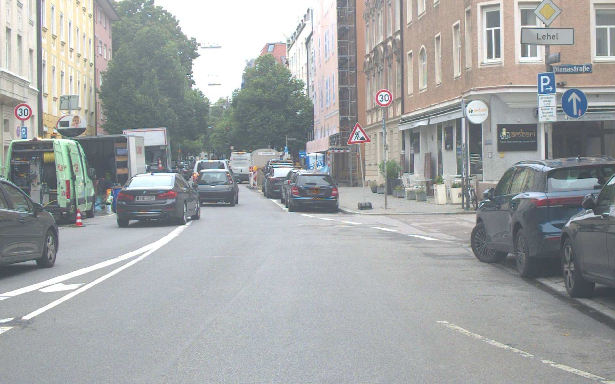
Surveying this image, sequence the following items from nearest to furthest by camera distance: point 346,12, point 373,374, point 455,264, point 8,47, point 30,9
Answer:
point 373,374, point 455,264, point 8,47, point 30,9, point 346,12

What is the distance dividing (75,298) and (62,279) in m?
2.33

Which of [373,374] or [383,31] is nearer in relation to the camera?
[373,374]

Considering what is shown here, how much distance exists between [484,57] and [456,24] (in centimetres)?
693

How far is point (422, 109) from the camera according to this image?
172 feet

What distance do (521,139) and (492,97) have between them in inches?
68.6

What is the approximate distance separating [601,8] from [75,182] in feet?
60.5

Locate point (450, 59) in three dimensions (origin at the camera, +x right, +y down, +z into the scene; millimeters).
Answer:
(6136, -5410, 46427)

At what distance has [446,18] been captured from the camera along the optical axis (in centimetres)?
4642

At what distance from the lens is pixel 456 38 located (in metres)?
44.1

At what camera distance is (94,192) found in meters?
35.7

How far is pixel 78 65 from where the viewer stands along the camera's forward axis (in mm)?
73582

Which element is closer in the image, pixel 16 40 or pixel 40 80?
pixel 16 40

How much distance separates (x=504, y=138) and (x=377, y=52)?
3240 centimetres

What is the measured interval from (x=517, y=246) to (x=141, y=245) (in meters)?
9.20

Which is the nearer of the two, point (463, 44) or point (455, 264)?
point (455, 264)

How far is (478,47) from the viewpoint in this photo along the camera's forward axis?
38598 mm

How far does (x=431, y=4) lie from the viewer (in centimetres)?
5061

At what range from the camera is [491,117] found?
37.2 m

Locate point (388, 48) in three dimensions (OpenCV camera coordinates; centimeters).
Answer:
(468, -783, 6193)

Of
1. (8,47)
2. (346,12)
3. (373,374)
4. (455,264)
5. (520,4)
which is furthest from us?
(346,12)

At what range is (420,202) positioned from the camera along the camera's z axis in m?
41.1

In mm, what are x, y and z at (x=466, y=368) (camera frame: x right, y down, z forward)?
(1251, 1388, 8518)
